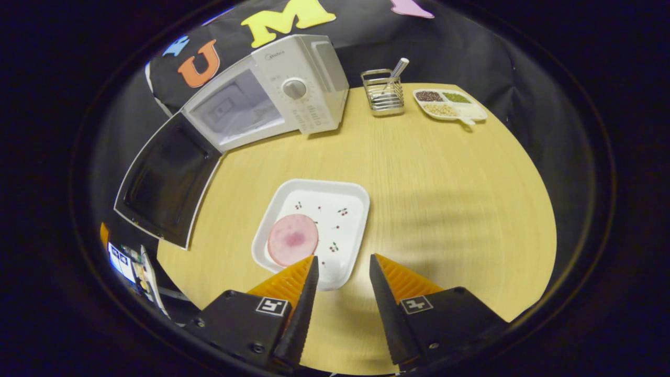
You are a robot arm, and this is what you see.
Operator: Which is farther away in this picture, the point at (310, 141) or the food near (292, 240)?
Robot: The point at (310, 141).
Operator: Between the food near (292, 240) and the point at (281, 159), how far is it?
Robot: About 19.9 cm.
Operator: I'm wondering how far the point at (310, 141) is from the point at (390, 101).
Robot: About 19.9 cm.
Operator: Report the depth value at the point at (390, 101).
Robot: About 29.4 cm.
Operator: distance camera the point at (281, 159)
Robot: About 33.0 cm.
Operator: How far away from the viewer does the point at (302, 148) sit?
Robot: About 32.9 cm.
